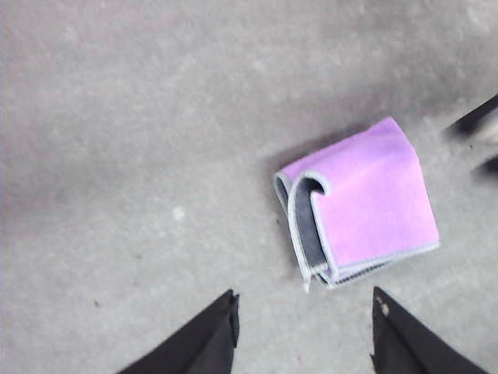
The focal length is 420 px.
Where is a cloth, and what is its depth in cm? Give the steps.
Pixel: (354, 198)
Edges: (290, 230), (422, 178)
Size in pixels = √((422 − 290)² + (230 − 178)²) = 142 px
True size ≈ 12.7 cm
Depth = focal length × true size / size in pixels = 420 × 12.7 / 142 = 37.6 cm
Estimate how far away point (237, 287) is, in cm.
33.6
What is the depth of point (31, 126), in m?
0.306
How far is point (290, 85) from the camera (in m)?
0.375
